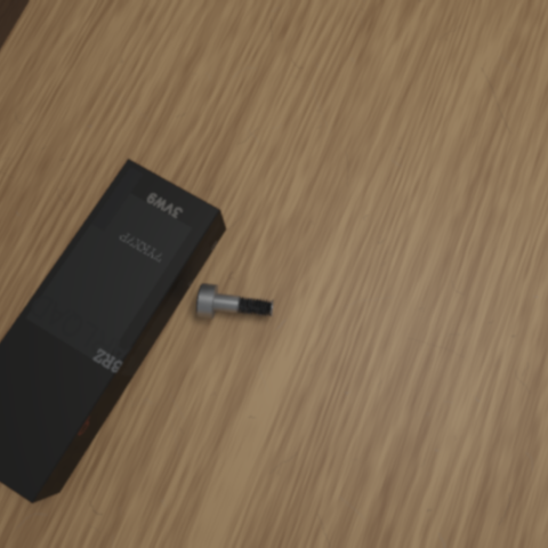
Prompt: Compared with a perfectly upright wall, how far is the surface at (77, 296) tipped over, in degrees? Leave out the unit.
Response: 90

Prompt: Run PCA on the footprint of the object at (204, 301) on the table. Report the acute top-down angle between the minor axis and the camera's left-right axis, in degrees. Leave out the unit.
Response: 80

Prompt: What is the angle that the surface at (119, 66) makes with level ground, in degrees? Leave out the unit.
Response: 0

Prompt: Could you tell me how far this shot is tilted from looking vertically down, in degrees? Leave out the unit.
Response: 13

